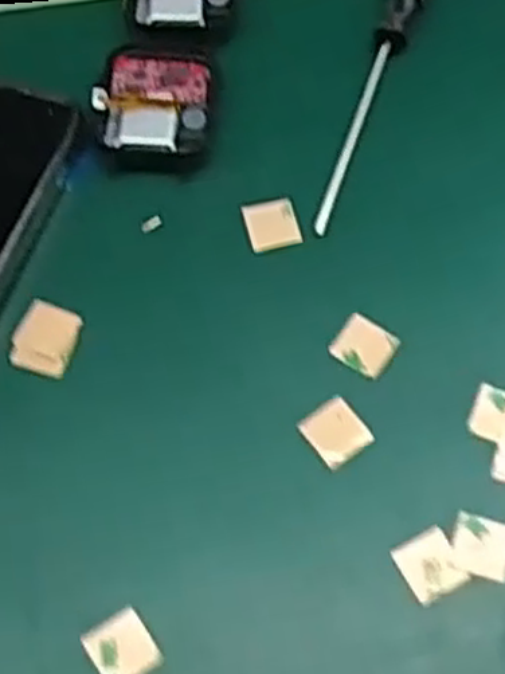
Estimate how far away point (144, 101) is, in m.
0.315
